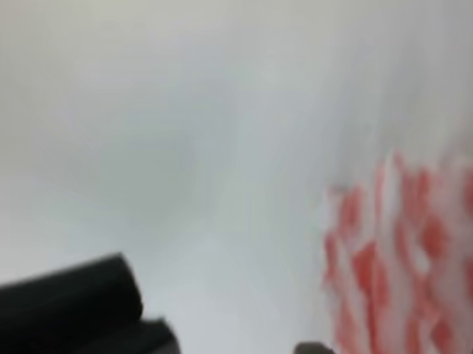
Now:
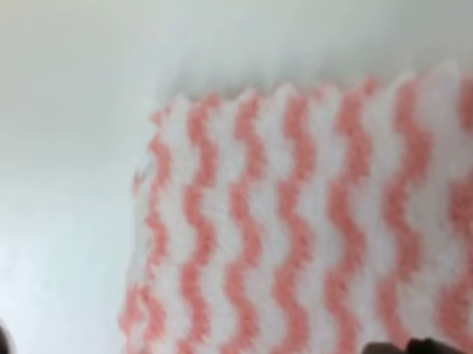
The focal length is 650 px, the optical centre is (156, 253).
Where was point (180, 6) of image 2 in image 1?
[319, 93]
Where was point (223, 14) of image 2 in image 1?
[371, 96]
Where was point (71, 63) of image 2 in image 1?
[195, 161]
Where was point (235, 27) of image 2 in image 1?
[386, 108]
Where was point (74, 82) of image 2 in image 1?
[200, 179]
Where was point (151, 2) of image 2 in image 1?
[284, 92]
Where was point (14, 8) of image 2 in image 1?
[132, 111]
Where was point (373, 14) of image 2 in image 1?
out of view
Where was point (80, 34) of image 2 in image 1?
[205, 131]
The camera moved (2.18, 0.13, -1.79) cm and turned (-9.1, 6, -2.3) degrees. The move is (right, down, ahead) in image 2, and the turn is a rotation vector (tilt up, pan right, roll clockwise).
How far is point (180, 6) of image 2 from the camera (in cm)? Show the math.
Match in image 1: (319, 93)
Lens distortion: small
Without the rotation = (319, 93) rotated by (9.1, -6, 2.3) degrees = (263, -11)
Shift in x = 263 - 180 = 83 px
Pixels from centre = 263 - 156 = 107 px
Depth = (focal length * move right - pixels from centre * move ahead) / shift = (650 * 2.18 - 107 * (-1.79)) / 83 = (1417 - (-191.53)) / 83 = 1608.53 / 83 = 19.4 cm
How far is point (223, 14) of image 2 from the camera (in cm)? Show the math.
Match in image 1: (371, 96)
Lens distortion: small
Without the rotation = (371, 96) rotated by (9.1, -6, 2.3) degrees = (315, -4)
Shift in x = 315 - 223 = 92 px
Pixels from centre = 315 - 156 = 159 px
Depth = (focal length * move right - pixels from centre * move ahead) / shift = (650 * 2.18 - 159 * (-1.79)) / 92 = (1417 - (-284.61)) / 92 = 1701.61 / 92 = 18.5 cm
